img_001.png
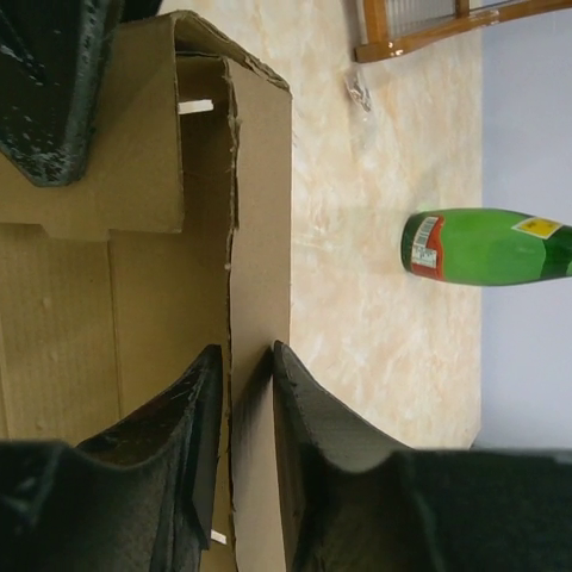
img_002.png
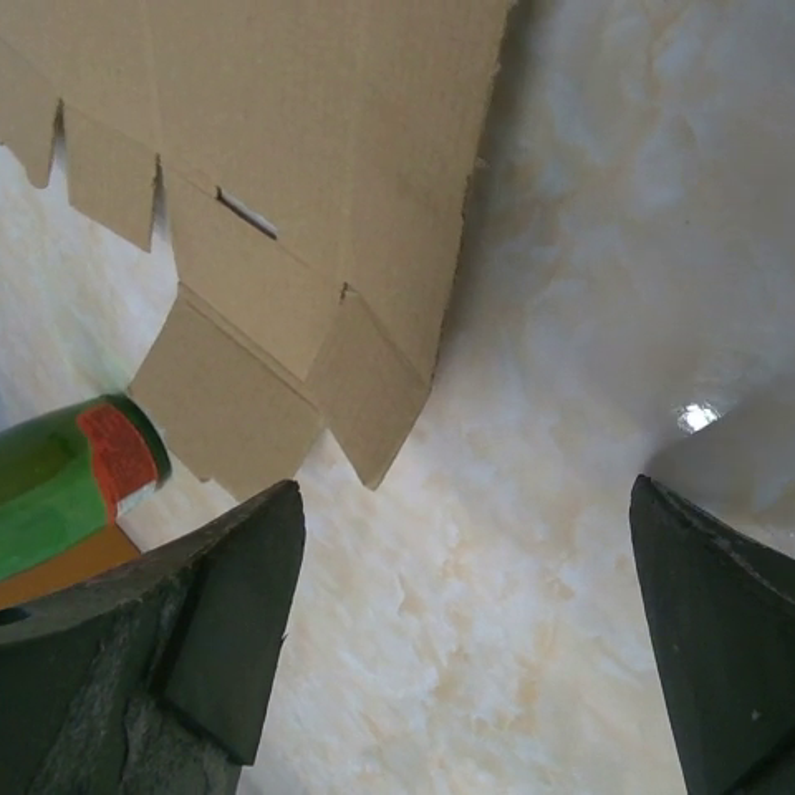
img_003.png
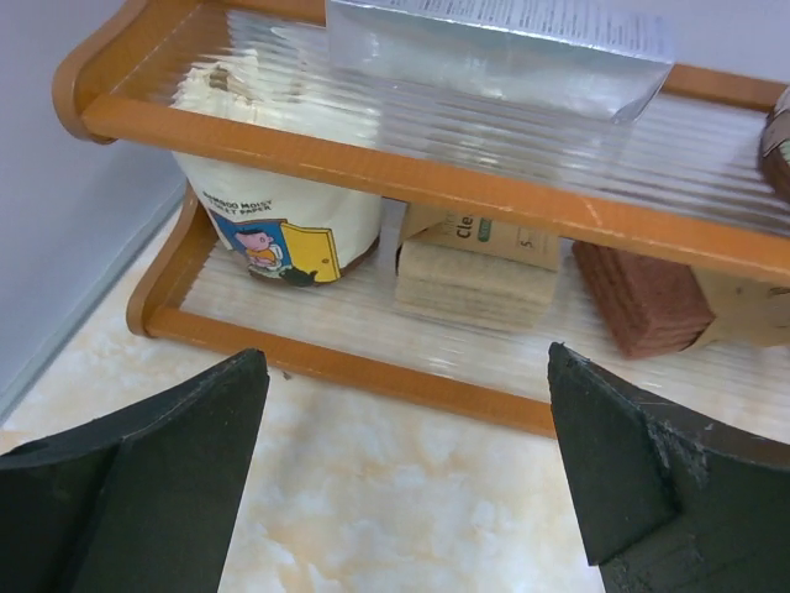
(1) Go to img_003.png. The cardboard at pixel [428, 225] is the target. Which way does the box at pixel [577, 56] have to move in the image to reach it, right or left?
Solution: left
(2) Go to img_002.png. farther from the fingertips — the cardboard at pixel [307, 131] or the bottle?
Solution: bottle
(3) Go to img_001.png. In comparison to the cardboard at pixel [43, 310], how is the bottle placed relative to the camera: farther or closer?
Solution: farther
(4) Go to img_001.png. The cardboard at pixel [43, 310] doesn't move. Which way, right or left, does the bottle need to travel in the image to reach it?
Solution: left
